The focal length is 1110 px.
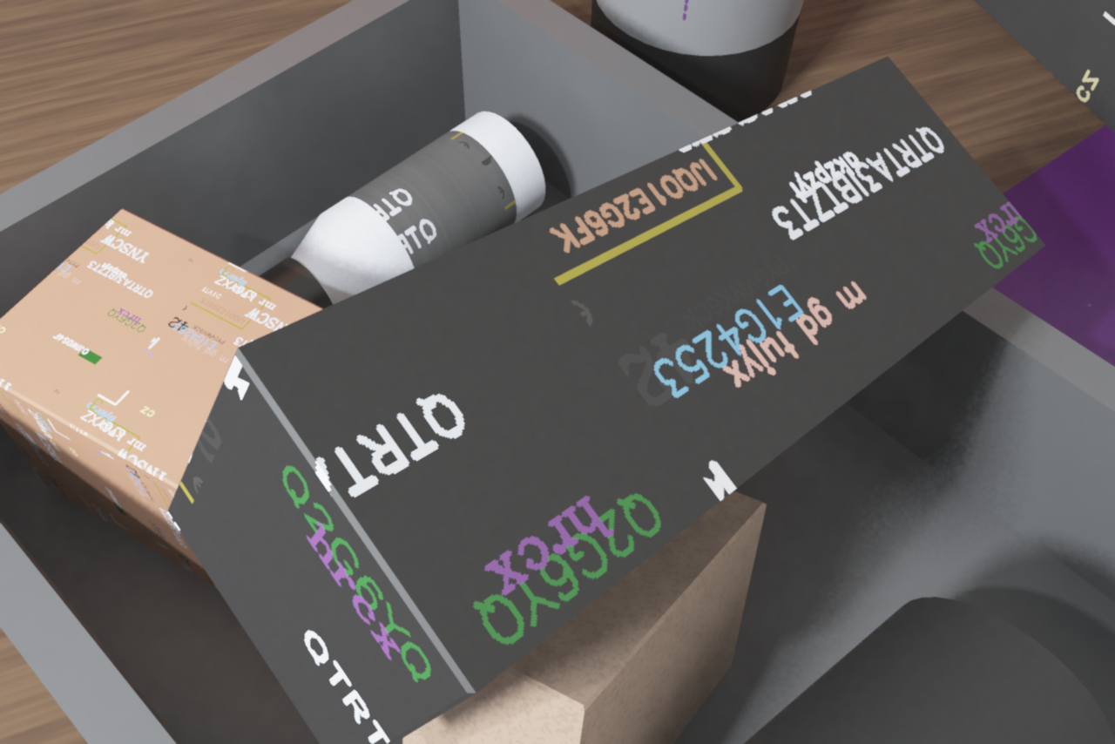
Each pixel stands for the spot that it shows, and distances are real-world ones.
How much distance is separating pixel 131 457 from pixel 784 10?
0.299 metres

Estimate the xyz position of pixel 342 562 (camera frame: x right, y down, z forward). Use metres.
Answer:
(-0.034, 0.031, 0.178)

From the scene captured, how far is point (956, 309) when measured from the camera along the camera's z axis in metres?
0.260

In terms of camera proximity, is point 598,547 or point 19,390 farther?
point 19,390

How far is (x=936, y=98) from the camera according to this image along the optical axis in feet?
1.603

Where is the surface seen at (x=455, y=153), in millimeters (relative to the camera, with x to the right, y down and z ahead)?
(-37, -78, 397)

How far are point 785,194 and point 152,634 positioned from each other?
22.8 cm

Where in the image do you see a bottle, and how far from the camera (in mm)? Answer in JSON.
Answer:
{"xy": [417, 212], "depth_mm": 384}

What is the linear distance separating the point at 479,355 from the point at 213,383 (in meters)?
0.135

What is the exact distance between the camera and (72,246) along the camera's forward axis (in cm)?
35.5

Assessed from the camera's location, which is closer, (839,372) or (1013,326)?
(839,372)

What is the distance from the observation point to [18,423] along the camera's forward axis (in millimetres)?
322

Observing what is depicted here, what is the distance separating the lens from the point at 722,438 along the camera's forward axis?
0.210m

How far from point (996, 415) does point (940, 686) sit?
0.112 metres

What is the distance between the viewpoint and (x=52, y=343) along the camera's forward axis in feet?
1.014

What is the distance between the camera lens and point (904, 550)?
14.09 inches

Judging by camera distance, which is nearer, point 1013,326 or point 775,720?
point 775,720

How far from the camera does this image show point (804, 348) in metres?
0.231
